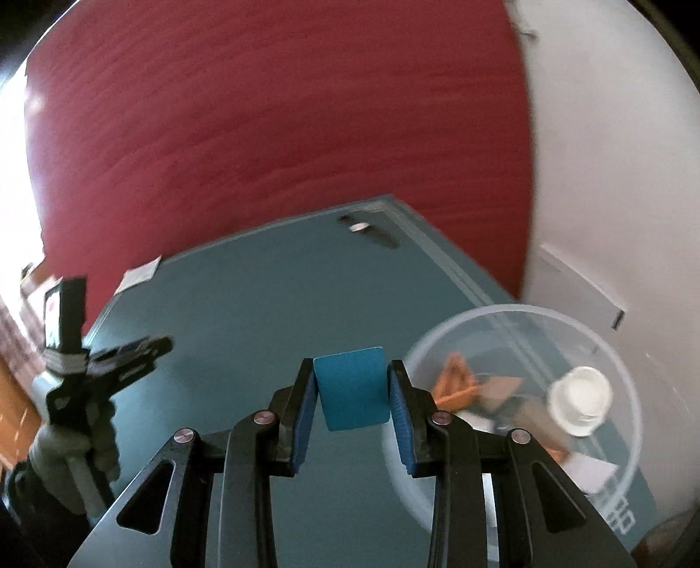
In this photo, of the point at (443, 375) and the point at (462, 127), the one closer to the camera is the point at (443, 375).
As the crow flies, the point at (249, 425) to the point at (462, 127) is 78 centimeters.
Seen from the camera, the point at (249, 425) lies at a depth of 7 centimeters.
Depth-wise, of the point at (217, 311) and the point at (227, 424), the nearer is the point at (227, 424).
Measured from the camera, the point at (129, 338) is 36 centimeters away.
The point at (129, 338) and the point at (217, 311) are 20 centimeters apart.
The depth of the point at (452, 404) is 19 centimeters.
